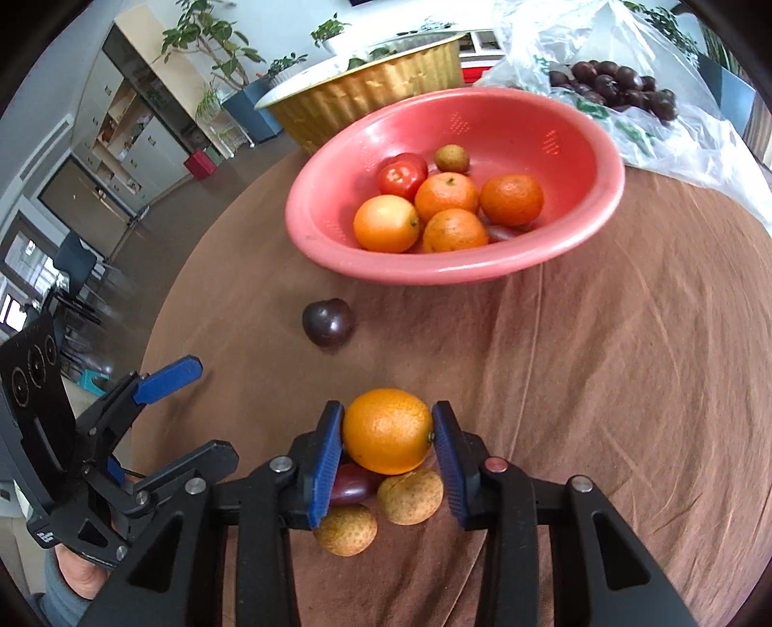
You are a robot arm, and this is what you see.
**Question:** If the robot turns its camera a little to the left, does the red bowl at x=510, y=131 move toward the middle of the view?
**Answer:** no

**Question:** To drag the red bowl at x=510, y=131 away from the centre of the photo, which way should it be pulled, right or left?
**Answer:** right

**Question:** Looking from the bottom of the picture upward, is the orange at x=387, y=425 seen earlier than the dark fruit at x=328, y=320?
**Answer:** yes

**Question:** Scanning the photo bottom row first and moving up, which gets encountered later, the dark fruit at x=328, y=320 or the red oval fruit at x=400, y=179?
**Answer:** the red oval fruit

